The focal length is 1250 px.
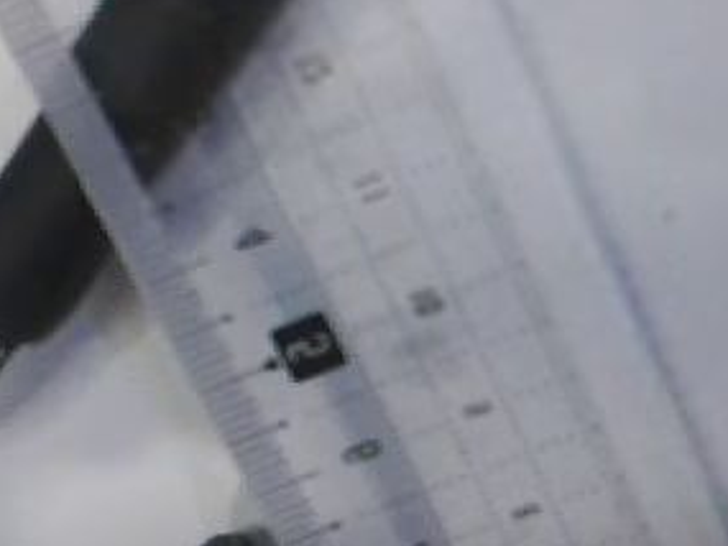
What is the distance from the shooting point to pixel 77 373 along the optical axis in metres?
0.127

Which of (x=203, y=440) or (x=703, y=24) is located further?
(x=203, y=440)

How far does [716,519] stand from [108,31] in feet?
0.235

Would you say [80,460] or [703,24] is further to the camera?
[80,460]

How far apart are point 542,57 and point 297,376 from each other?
3.7 cm

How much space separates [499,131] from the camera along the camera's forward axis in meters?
0.112

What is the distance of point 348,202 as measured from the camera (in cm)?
11.5

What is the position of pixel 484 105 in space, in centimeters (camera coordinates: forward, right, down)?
(11.2, 1.1, -1.5)

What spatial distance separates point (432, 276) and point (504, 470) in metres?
0.020

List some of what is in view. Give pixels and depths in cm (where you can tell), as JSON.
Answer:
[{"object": "black pen", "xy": [182, 47], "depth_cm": 11.1}, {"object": "clear ruler", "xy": [450, 457]}]

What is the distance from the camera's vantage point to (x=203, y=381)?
121mm

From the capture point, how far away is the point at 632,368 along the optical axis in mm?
116

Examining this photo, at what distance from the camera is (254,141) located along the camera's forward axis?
0.115m

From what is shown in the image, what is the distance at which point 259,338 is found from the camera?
0.119m

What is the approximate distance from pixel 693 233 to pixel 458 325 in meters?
0.023

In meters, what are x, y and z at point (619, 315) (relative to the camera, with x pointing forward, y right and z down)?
(0.115, 0.024, 0.004)

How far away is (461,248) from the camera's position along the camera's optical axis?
0.378 feet
